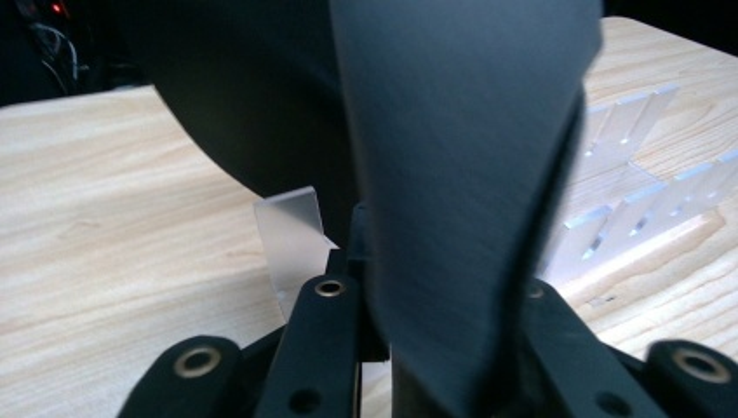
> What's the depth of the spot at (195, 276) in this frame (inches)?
8.2 inches.
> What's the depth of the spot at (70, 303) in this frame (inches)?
7.6 inches.
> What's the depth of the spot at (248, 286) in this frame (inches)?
8.1 inches.
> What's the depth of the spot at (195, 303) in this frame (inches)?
7.7 inches.
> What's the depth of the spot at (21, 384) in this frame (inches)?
6.5 inches.
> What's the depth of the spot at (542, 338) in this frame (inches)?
2.4 inches.
